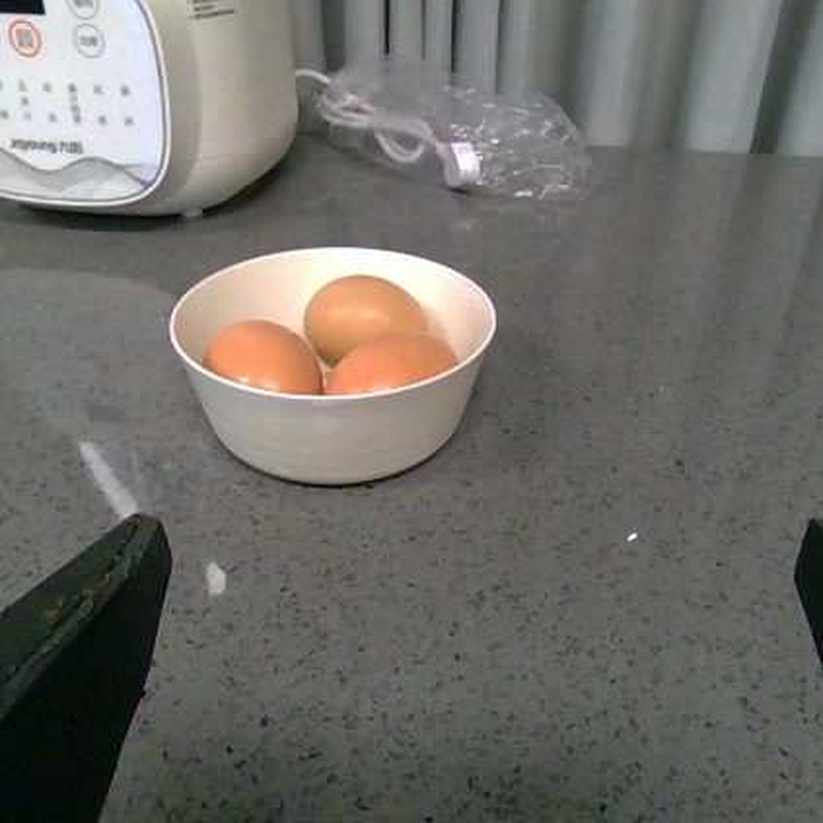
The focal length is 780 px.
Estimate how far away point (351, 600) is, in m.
0.231
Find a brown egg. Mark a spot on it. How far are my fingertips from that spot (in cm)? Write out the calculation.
Where the fingertips would meet: at (466, 539), depth ≈ 10.0 cm
Brown egg: at (259, 355), depth ≈ 27.0 cm
Forward = object depth − fingertip depth = 27.0 − 10.0 = 17.0 cm
Right of the fingertips ≈ -5.9 cm
Down from the fingertips ≈ -2.6 cm
Distance = √(forward² + right² + down²) = √(17.0² + (-5.9)² + (-2.6)²) = 18.2 cm
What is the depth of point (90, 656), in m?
0.080
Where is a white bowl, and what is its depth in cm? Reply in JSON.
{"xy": [308, 438], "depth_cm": 25.0}
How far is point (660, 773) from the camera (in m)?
0.186
